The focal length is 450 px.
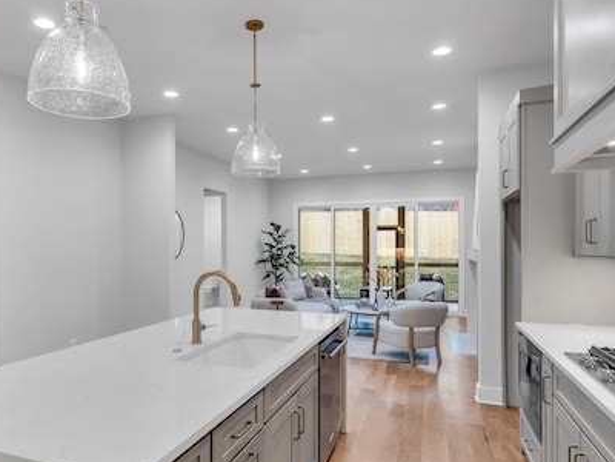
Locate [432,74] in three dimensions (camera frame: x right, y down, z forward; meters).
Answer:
(1.07, -1.37, 4.22)

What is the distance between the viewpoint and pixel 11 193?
12.2 feet

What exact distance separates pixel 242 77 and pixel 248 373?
10.0ft

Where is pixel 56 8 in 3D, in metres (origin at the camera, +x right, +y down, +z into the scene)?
(-1.63, -1.44, 2.78)

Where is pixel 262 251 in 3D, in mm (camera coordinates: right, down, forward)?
(-996, 443, 9537)

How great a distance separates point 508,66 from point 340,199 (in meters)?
5.79

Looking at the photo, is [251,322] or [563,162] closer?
[563,162]

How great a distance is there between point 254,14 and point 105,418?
8.63 feet

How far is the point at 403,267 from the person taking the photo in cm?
938

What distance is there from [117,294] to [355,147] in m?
4.10

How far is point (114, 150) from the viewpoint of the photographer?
16.7 feet

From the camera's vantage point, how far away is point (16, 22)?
114 inches

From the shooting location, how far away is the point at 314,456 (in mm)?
2559

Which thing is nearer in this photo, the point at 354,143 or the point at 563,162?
the point at 563,162

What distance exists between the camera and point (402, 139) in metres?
6.70

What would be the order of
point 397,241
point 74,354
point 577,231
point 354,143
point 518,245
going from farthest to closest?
point 397,241
point 354,143
point 518,245
point 577,231
point 74,354

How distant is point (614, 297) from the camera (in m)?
2.88

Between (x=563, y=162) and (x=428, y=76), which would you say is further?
(x=428, y=76)

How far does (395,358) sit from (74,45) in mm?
5139

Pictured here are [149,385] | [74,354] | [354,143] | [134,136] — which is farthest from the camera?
[354,143]

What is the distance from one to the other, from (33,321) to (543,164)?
4298mm

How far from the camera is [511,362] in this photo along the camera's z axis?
408cm

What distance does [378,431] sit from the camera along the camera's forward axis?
3497 mm
